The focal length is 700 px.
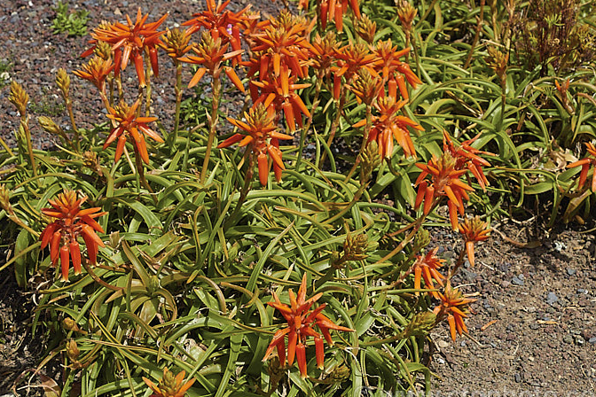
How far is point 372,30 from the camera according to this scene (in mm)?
3113

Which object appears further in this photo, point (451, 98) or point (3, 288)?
point (451, 98)

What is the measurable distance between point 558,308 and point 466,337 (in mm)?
515

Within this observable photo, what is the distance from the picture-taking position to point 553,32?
12.8 ft

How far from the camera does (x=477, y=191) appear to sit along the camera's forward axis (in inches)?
149

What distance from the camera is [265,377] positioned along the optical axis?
2.79m

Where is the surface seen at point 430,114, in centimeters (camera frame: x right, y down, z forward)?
(71, -45, 377)

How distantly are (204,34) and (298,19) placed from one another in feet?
1.41

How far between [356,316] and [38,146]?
207cm

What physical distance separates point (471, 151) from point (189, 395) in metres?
1.44

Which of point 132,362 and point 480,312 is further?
point 480,312

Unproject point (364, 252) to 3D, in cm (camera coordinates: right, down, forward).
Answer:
(30, 25, 318)

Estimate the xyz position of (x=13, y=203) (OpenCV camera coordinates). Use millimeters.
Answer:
(-1365, 23, 3359)

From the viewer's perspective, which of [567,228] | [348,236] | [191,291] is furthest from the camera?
[567,228]

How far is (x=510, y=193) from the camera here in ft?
12.4

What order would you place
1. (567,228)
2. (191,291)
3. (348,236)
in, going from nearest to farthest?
(348,236)
(191,291)
(567,228)

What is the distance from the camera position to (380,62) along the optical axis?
285cm

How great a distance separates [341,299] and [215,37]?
1.26m

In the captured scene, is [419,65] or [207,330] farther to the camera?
[419,65]

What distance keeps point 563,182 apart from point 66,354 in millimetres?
2581

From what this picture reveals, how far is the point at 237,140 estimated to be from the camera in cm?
259

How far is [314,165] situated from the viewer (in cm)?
354

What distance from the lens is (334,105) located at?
4.00 meters
